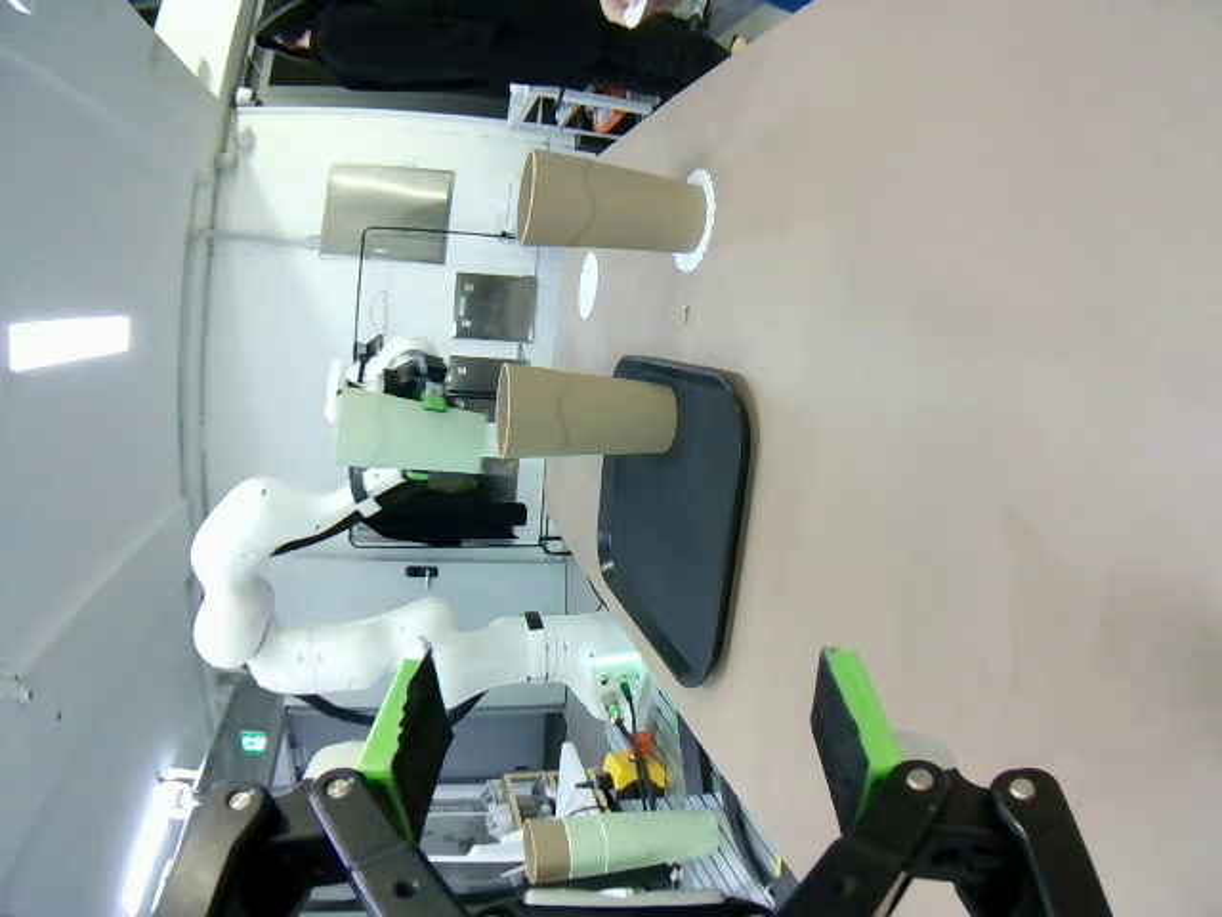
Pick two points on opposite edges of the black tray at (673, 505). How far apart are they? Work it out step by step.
True size ≈ 26.3 cm
Opposite edges: (655, 648), (687, 365)
Size in pixels = √((687 - 655)² + (648 - 365)²) = 285 px
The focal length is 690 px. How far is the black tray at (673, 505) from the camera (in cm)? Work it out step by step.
Distance from the camera = focal length · true size / size in pixels = 690 · 26.3 / 285 = 63.7 cm
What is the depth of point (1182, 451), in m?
0.183
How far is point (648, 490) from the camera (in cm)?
69.1
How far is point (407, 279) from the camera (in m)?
4.006
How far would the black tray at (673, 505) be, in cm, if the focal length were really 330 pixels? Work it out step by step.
Distance from the camera = focal length · true size / size in pixels = 330 · 26.3 / 285 = 30.5 cm
